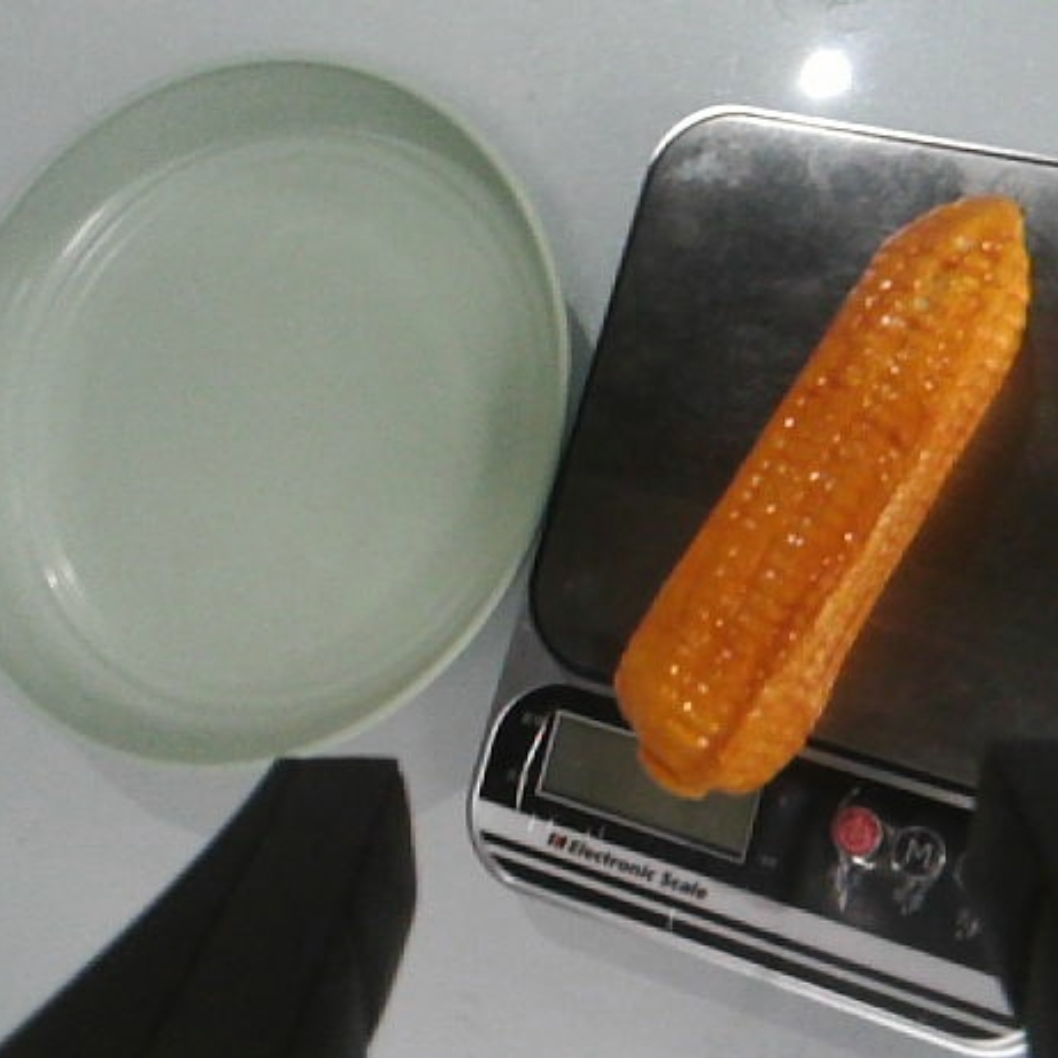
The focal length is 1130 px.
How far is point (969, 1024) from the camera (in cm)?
25.2
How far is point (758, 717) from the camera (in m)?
0.22
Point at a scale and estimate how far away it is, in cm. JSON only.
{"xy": [818, 882], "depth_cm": 26.4}
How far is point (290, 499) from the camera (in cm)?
32.7
